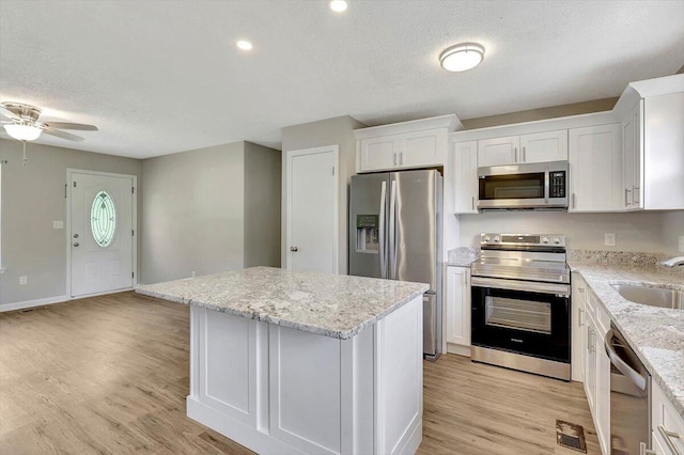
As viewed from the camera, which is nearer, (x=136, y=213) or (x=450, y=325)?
(x=450, y=325)

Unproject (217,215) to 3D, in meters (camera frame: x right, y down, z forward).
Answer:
(-1.93, -0.19, 4.97)

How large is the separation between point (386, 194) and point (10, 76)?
328 cm

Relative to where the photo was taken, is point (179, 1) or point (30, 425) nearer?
point (179, 1)

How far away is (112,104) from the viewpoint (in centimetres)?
319

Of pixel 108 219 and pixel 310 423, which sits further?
pixel 108 219

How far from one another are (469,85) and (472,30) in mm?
822

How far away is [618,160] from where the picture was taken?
265cm

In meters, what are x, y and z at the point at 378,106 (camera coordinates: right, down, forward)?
(0.36, -1.20, 3.17)

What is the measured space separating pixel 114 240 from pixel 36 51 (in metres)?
4.28

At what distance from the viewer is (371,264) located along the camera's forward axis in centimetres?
326

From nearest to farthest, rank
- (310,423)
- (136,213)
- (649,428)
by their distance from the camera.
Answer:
1. (649,428)
2. (310,423)
3. (136,213)

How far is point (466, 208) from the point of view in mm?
3246

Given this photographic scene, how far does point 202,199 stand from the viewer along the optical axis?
5.15m

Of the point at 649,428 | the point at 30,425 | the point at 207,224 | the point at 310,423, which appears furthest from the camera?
the point at 207,224

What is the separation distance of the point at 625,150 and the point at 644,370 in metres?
2.21

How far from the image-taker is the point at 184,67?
243cm

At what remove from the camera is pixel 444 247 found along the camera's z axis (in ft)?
10.4

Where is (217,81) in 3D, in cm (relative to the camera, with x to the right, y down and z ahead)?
(-104, -122, 267)

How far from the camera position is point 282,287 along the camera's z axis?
1.90m

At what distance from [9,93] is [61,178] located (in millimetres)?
2580

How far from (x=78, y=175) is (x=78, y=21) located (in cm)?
433

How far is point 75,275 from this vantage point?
5230 millimetres
